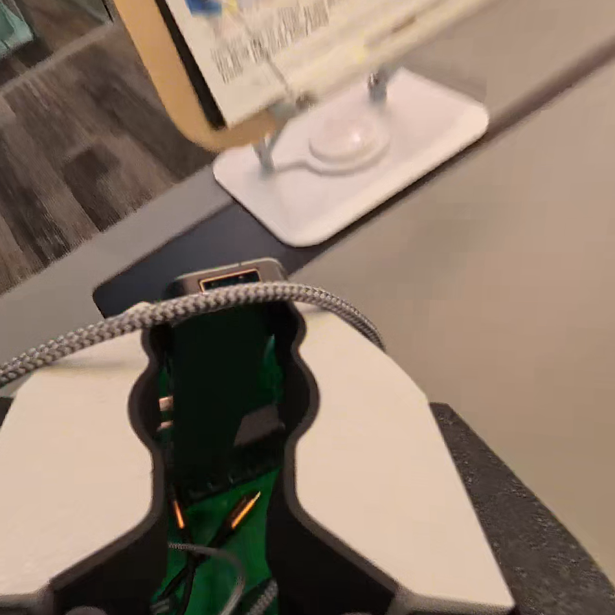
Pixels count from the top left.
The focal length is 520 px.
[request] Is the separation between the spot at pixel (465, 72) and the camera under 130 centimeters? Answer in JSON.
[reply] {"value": true}
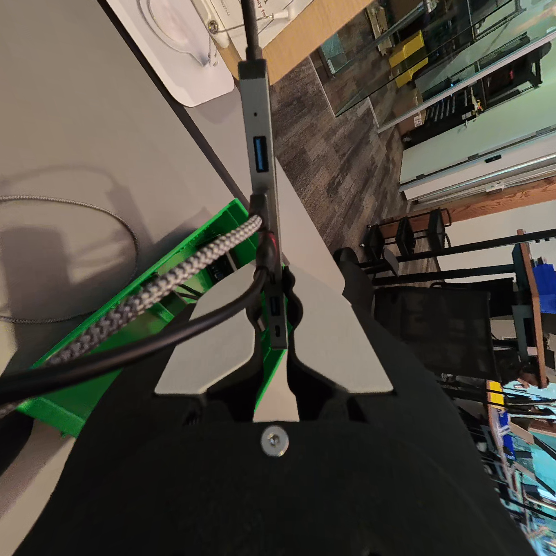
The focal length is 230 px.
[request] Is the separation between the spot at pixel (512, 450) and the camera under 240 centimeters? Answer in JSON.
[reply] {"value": false}
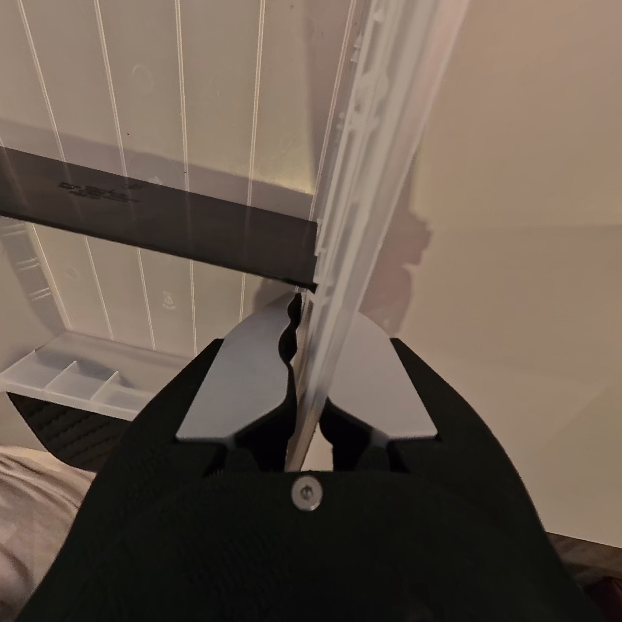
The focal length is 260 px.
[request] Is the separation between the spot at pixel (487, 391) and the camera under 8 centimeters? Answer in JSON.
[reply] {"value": false}
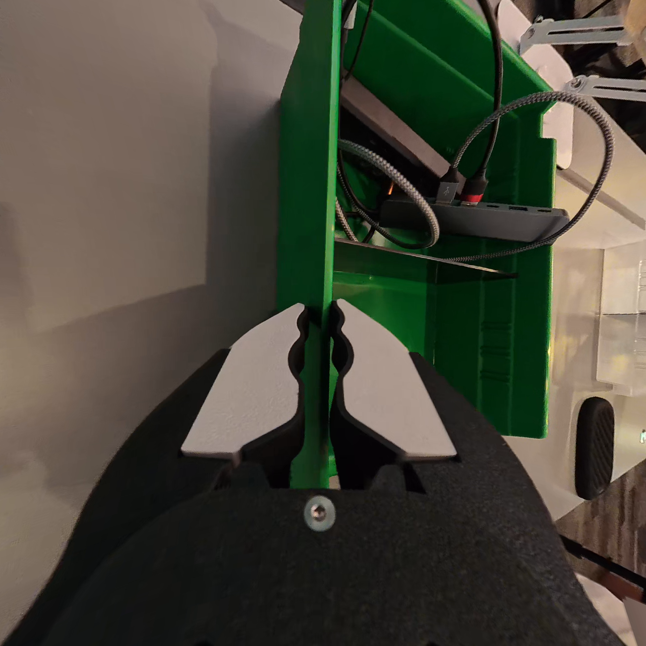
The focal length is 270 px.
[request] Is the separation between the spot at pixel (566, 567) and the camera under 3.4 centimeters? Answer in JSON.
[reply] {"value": false}
